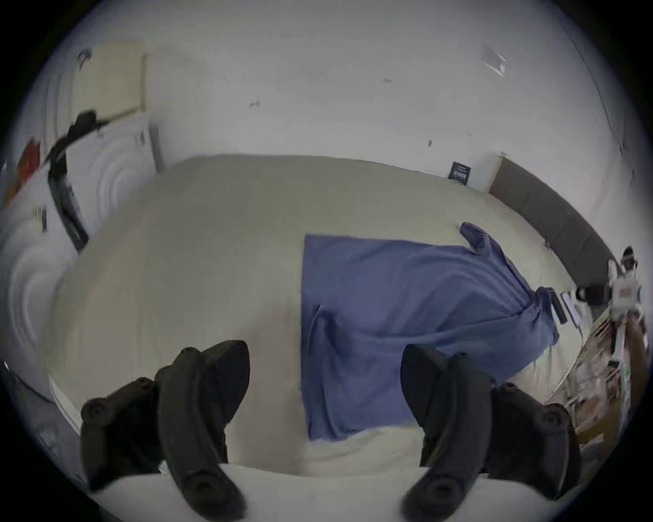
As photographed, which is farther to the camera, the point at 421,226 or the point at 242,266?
the point at 421,226

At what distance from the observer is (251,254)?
0.339 meters

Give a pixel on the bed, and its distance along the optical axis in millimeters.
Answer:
(197, 254), 323 millimeters

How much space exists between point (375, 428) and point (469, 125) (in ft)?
4.768

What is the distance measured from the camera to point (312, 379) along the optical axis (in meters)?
0.207

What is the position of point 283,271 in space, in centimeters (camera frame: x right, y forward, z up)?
(-7.3, 32.0, -1.5)

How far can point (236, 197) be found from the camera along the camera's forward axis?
1.591ft

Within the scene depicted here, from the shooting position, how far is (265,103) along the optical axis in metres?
0.709

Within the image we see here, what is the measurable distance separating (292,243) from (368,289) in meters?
0.168

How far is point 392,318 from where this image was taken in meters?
0.277

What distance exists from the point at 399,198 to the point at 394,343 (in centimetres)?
49.9

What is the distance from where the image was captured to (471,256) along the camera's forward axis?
0.407 meters

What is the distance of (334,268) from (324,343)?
134mm

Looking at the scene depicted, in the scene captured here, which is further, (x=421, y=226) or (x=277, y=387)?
(x=421, y=226)

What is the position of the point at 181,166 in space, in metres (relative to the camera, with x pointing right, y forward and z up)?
(-0.723, 0.705, 0.474)

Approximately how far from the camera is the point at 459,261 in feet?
1.245

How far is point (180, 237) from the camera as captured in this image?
35.0 cm

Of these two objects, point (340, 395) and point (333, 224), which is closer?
point (340, 395)
